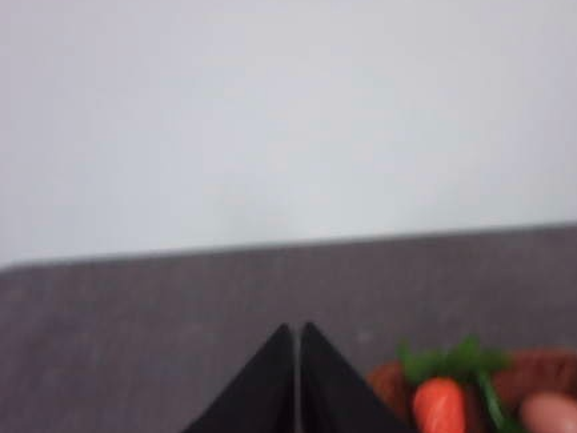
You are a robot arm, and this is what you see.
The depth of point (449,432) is 0.43 m.
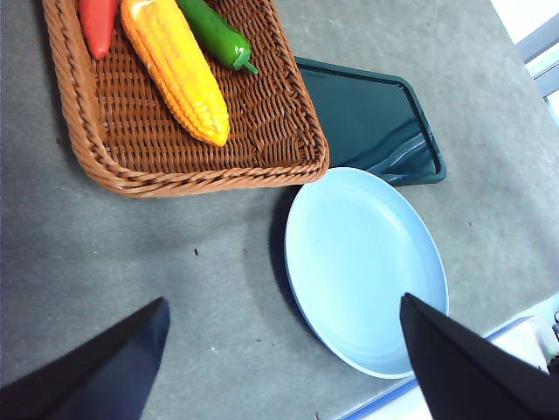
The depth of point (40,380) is 0.08 m.
